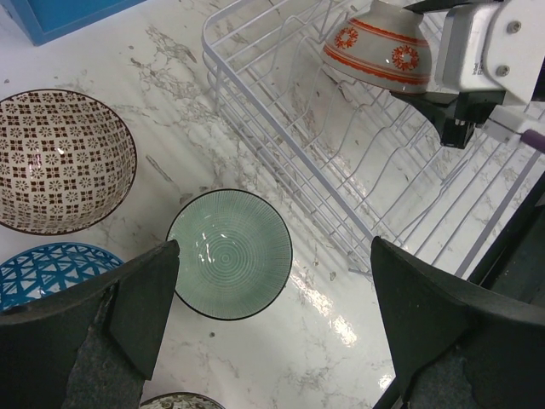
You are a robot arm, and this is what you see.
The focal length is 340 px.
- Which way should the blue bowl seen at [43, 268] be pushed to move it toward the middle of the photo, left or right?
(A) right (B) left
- (A) right
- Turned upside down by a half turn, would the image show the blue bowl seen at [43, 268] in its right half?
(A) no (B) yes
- (B) yes
